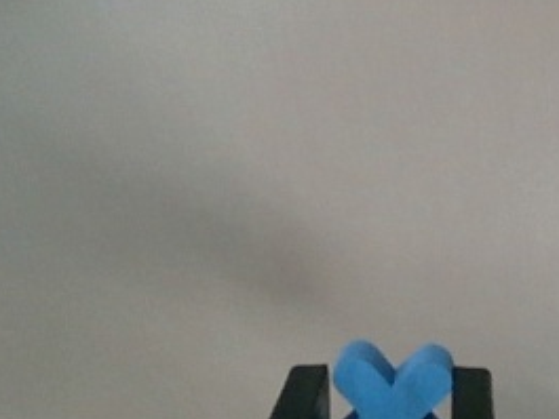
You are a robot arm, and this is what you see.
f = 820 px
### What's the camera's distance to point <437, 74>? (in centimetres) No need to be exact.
22 centimetres

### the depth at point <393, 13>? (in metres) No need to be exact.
0.22 metres

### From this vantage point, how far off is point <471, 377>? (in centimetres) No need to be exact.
15 centimetres

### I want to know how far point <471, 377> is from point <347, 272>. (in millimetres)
81 millimetres

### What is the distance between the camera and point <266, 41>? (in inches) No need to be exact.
9 inches

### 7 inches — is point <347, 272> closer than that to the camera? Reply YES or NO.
NO

